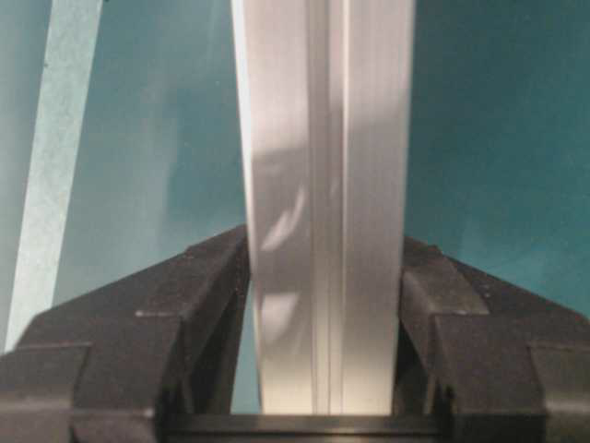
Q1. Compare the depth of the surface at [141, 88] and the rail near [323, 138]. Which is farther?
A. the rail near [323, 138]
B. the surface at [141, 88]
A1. B

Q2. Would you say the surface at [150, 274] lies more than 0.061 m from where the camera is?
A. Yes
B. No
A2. A

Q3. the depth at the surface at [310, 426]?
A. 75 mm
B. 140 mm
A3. A

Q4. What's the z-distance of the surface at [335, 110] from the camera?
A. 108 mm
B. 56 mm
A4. A

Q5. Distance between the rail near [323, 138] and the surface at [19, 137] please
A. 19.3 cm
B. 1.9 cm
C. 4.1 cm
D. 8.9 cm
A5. D

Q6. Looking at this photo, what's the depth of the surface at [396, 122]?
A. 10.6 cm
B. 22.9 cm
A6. A

